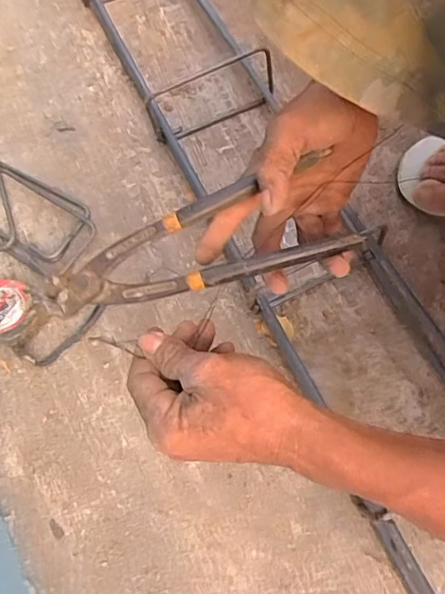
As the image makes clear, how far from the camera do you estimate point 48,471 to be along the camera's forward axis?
0.505m

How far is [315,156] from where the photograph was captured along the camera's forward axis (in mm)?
346

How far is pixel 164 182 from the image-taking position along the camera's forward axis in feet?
1.990

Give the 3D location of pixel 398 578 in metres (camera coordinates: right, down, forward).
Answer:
(0.161, 0.257, 0.442)

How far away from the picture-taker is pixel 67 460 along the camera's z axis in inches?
19.99

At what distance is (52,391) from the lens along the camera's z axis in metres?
0.534

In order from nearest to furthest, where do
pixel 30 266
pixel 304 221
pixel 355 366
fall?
pixel 304 221
pixel 355 366
pixel 30 266

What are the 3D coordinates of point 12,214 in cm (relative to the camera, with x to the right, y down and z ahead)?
(-23.8, -9.4, 60.7)

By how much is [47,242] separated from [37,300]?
89mm

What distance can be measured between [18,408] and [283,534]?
29.1 centimetres

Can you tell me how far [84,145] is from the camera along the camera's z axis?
0.633 meters

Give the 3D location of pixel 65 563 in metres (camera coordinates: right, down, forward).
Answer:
(-0.142, 0.244, 0.471)

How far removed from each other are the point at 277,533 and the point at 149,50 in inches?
23.67

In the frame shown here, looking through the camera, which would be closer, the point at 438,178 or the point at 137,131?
the point at 438,178

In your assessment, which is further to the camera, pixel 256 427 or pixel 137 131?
pixel 137 131

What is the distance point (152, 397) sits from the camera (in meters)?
0.302

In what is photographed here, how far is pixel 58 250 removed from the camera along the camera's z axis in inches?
22.83

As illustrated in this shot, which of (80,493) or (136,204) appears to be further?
(136,204)

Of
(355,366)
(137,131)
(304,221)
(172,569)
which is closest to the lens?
(304,221)

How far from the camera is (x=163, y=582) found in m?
0.459

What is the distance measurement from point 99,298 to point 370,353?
0.295 meters

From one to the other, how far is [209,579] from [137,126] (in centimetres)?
50.8

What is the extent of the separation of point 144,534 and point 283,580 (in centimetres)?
13.5
